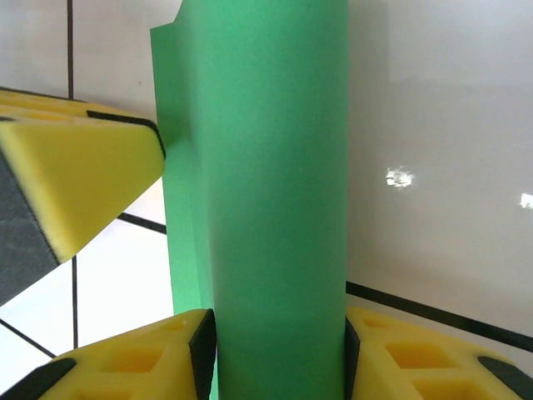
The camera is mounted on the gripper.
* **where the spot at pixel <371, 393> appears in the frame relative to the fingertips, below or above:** below
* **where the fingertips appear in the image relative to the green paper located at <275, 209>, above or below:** below
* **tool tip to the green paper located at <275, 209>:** 4.4 cm
